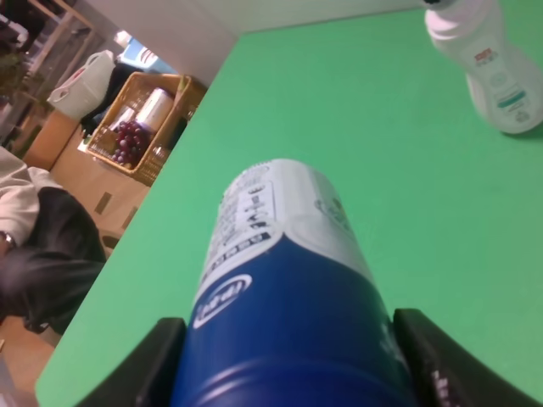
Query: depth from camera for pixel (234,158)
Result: Approximately 0.644 m
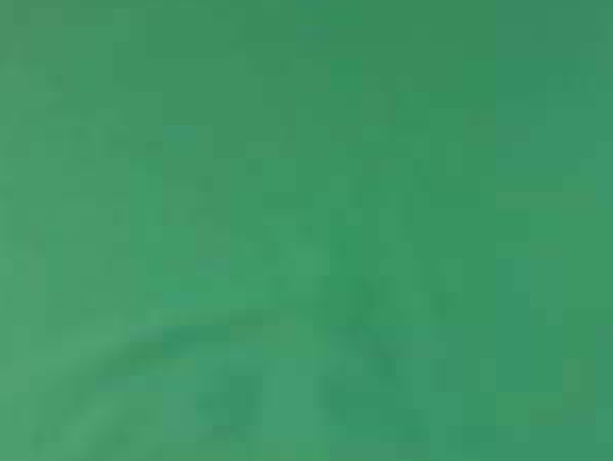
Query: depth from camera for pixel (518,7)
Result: Approximately 0.527 m
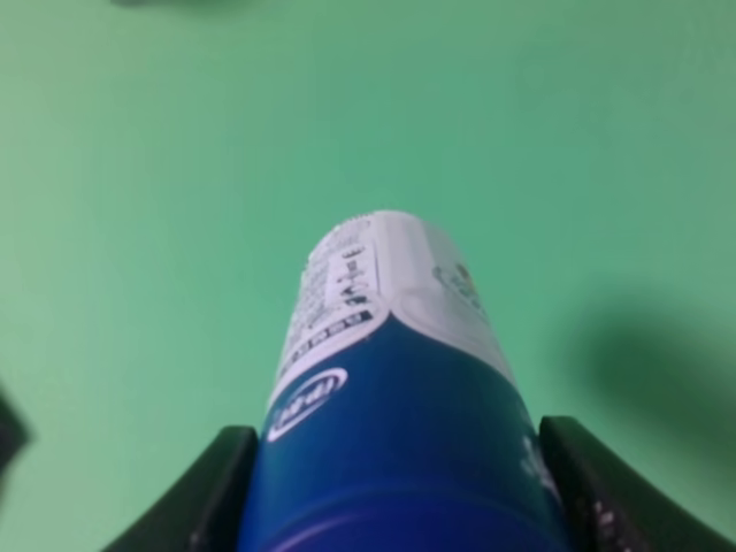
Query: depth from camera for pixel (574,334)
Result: Approximately 0.310 m
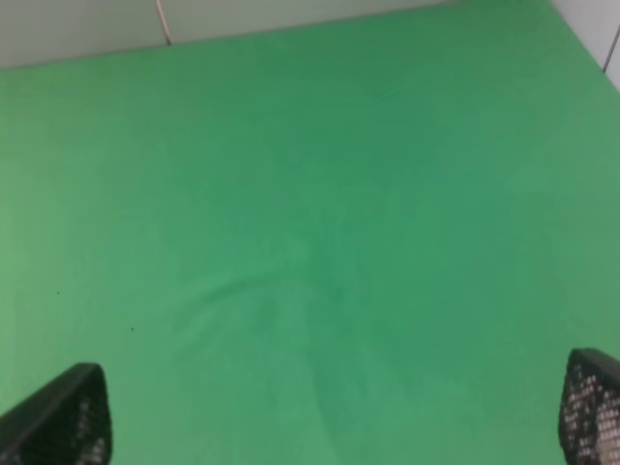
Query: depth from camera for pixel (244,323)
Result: Approximately 0.409 m
